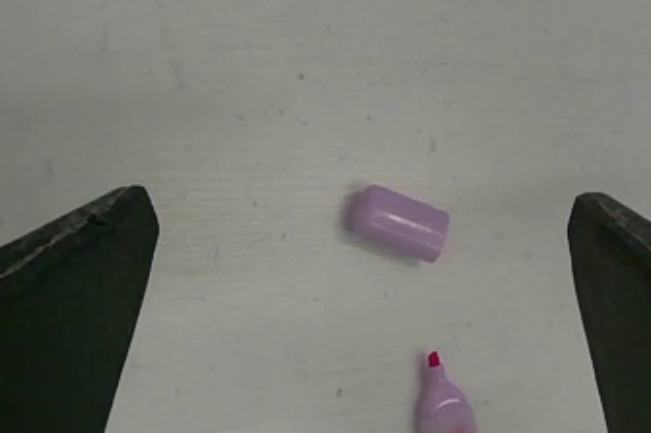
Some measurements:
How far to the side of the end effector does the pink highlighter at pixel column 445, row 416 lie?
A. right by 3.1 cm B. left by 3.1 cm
A.
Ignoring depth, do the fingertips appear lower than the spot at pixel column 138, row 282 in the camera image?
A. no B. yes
A.
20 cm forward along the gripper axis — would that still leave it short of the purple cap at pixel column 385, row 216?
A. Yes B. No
B.
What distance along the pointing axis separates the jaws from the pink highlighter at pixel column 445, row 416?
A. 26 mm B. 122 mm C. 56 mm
A.
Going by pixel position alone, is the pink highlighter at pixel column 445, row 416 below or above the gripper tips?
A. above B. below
B.
